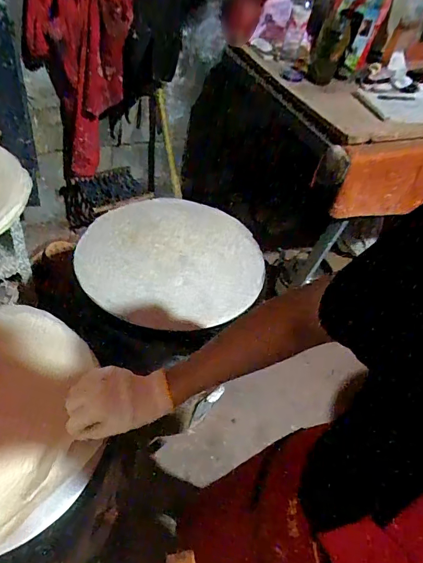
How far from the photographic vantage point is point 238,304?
728 millimetres

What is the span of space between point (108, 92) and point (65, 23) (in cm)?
28.3

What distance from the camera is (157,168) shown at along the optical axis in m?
2.338

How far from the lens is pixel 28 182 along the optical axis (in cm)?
88.4

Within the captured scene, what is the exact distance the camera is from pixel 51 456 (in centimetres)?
43.7

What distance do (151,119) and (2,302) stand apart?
1148 mm

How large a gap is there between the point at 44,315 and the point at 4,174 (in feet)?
1.459

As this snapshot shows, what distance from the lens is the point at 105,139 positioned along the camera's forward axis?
77.08 inches

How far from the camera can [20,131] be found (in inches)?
62.79

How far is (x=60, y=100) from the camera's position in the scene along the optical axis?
63.75 inches

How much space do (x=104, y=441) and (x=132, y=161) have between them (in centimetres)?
200.2

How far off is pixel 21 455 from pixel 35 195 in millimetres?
1653

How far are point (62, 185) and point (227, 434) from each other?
55.08 inches

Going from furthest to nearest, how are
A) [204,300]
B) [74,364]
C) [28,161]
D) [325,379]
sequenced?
[28,161] → [325,379] → [204,300] → [74,364]

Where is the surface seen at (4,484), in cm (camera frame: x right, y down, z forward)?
(-25.3, 24.9, 40.7)

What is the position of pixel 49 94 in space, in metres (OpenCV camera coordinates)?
(-0.647, -0.718, 1.608)

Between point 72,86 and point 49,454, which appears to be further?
point 72,86

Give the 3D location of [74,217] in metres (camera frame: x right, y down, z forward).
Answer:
(-0.706, -0.309, 1.986)

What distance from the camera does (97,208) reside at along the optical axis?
1.863 metres

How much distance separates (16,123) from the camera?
5.079 feet

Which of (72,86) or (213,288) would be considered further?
(72,86)

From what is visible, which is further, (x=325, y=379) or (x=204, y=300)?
(x=325, y=379)

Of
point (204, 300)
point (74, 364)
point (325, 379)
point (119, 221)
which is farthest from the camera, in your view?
point (325, 379)
